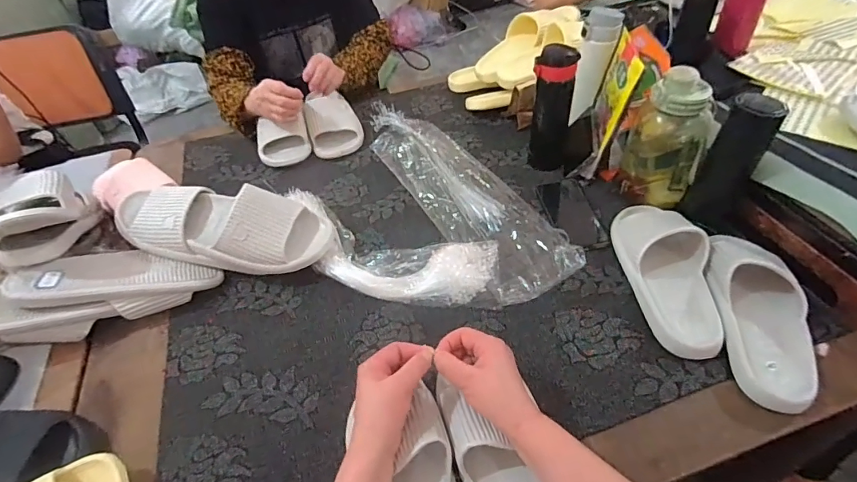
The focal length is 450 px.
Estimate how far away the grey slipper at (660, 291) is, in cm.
63.9
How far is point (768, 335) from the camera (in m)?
0.540
